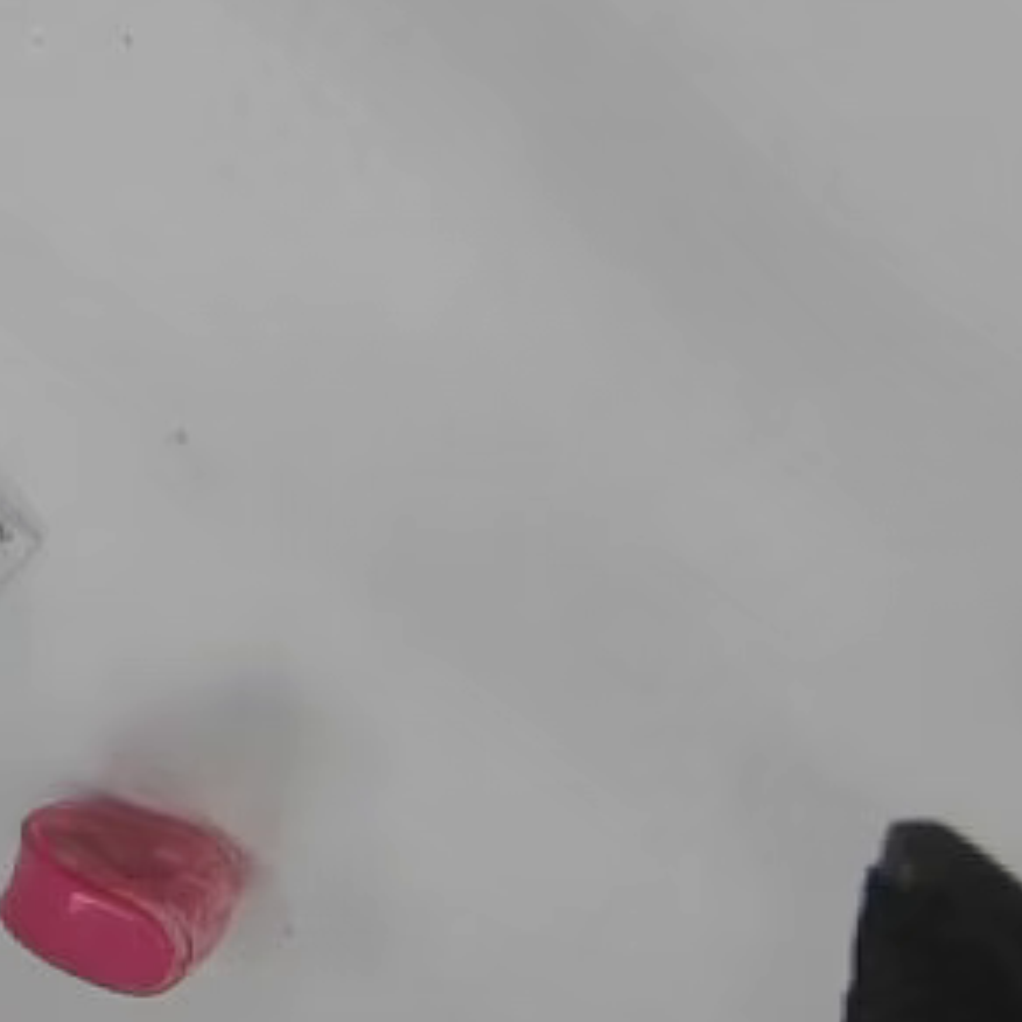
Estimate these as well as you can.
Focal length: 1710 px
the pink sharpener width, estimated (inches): 1.5
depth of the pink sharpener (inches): 11.7
